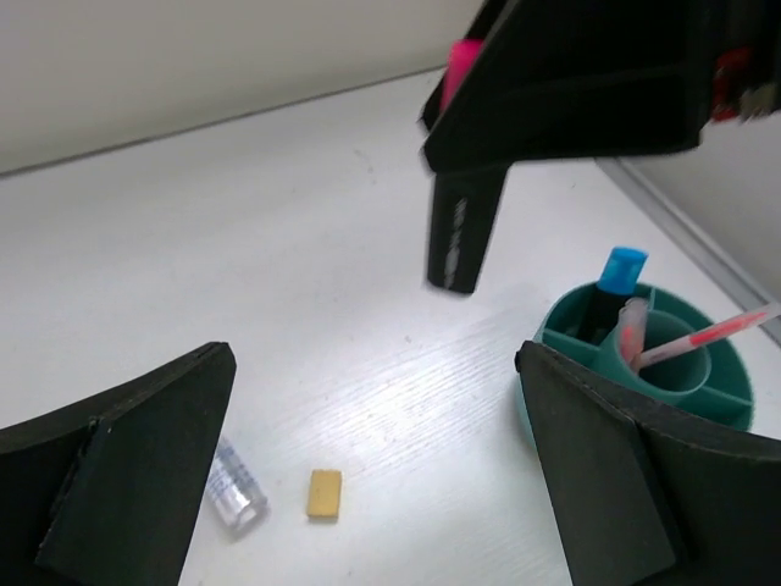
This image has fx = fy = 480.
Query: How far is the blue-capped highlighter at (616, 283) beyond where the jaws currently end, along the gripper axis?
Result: I'd say 15.0 cm.
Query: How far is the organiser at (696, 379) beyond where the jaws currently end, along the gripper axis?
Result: I'd say 7.4 cm.
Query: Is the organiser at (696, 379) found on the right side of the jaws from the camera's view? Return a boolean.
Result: True
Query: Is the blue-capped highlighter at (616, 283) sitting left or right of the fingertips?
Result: Right, I think.
